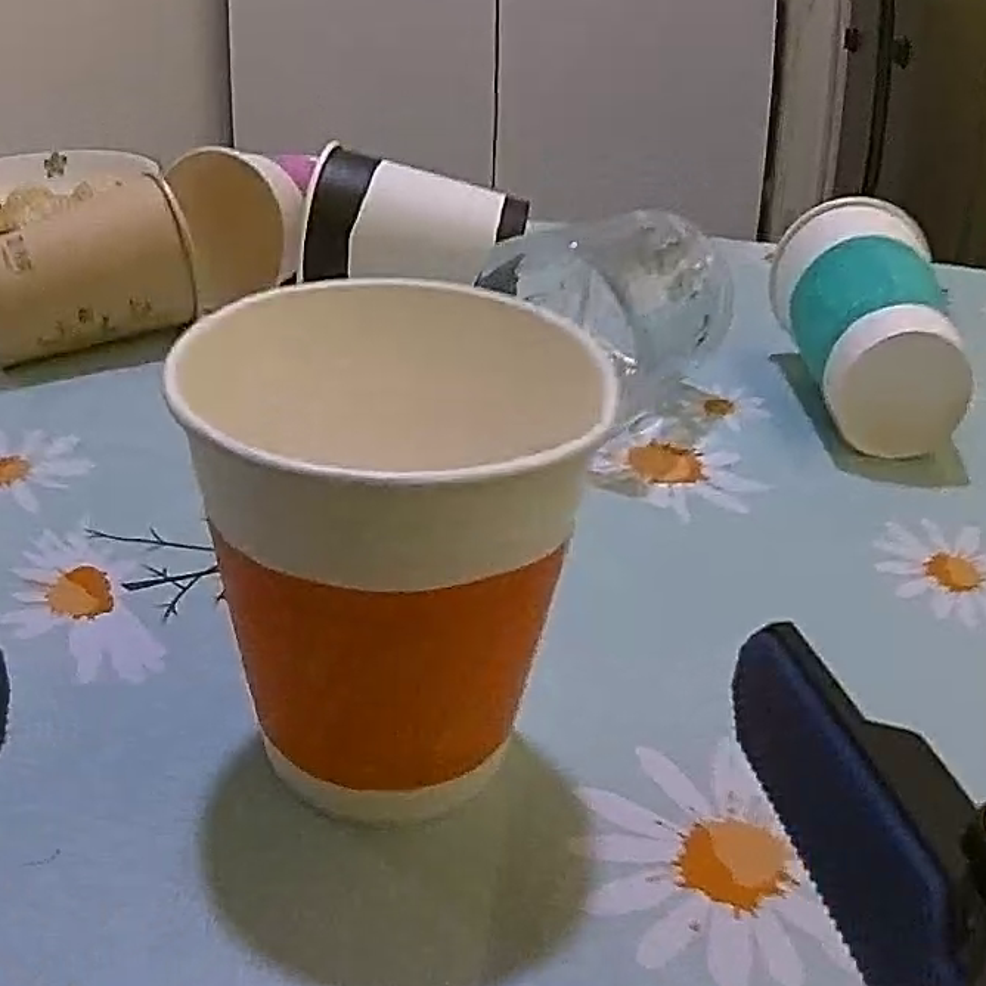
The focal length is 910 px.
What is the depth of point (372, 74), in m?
1.607
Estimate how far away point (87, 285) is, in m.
0.349
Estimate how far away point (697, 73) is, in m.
1.468
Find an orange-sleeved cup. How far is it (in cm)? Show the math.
Pixel: (387, 443)
Edges: (360, 280), (497, 764)
Size in the image = √((497 - 360)² + (764 - 280)²) = 503 px
True size ≈ 10.0 cm
Depth = focal length × true size / size in the image = 910 × 10.0 / 503 = 18.1 cm
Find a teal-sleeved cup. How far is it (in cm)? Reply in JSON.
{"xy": [862, 304], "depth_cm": 28.4}
